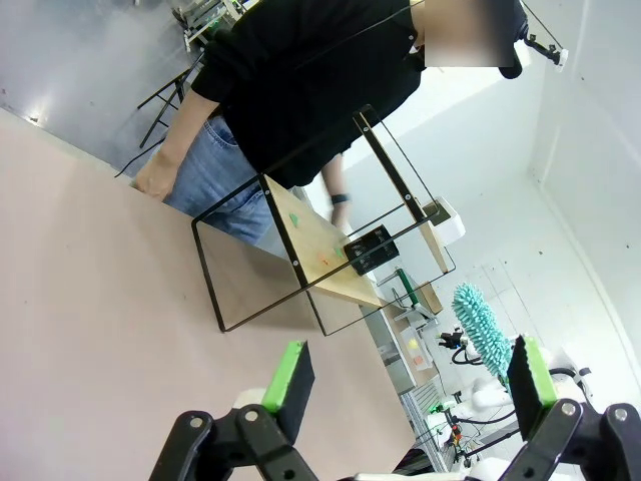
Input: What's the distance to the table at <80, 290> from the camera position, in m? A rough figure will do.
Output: ~0.39 m.
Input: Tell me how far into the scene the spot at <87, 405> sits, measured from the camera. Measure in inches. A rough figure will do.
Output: ~12 in.
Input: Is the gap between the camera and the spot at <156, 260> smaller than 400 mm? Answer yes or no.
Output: No.
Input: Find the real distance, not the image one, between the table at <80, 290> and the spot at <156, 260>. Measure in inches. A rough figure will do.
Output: ~9 in.
